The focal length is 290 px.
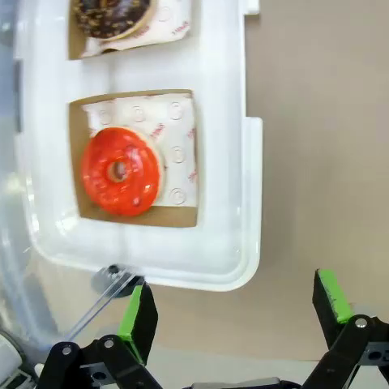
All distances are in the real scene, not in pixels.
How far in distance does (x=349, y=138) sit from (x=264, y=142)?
0.085 metres

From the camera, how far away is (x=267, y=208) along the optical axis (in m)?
0.294

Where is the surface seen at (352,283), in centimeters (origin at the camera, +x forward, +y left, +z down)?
(29.0, -17.8, 10.1)

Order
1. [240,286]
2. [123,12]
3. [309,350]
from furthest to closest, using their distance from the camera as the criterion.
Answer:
[309,350] → [240,286] → [123,12]

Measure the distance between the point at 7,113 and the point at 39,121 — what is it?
5.0cm

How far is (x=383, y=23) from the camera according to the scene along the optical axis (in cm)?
21.4

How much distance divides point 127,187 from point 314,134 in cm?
19.1

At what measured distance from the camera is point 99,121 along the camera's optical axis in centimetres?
31.2

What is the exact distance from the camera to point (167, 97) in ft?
0.924

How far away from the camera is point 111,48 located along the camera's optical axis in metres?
0.266

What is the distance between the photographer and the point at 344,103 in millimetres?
248

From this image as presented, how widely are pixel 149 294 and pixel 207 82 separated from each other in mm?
209

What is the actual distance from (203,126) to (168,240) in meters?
0.128

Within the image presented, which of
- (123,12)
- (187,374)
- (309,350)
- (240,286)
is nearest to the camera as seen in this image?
(123,12)

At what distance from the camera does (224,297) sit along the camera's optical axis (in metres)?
0.337

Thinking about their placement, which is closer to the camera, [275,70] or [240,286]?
[275,70]

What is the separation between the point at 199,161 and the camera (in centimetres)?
29.3

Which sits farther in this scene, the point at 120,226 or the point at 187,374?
the point at 187,374

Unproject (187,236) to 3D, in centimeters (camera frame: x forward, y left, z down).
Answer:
(31.4, 0.8, 4.5)

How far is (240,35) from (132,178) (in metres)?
0.171

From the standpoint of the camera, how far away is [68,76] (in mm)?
312

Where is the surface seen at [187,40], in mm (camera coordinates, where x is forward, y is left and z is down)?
(266, 9, -153)

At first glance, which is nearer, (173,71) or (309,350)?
(173,71)
